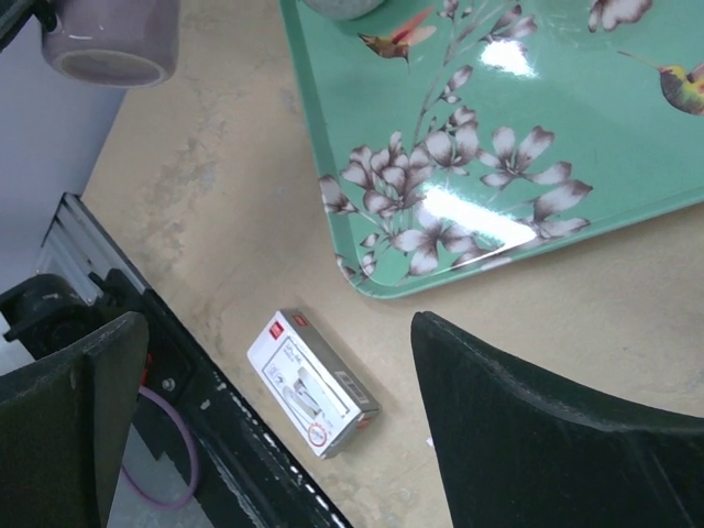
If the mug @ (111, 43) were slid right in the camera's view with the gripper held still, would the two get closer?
yes
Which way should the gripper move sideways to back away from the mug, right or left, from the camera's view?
right
